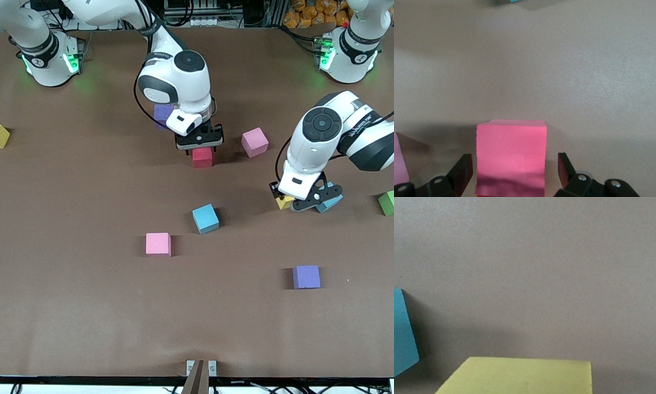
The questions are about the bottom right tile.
Question: Order the spot at x=585, y=338 and the spot at x=466, y=366 by distance to the camera: which is closest? Return JSON.
Answer: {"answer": "spot at x=466, y=366"}

Question: Can you tell how far the spot at x=544, y=200 is from the camera in m? Return JSON.
Answer: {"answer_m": 0.264}

Question: Straight-line distance, the spot at x=466, y=366 to the spot at x=585, y=338 in m? Return JSON.
Answer: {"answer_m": 0.122}

Question: For this image, determine the depth of the spot at x=549, y=373. Answer in m. Return JSON.
Answer: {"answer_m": 0.160}

Question: So how far away from us is the spot at x=496, y=299 in this picture in m? Return JSON.
Answer: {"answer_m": 0.272}

Question: depth of the spot at x=632, y=326
Answer in m. Return JSON.
Answer: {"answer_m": 0.263}

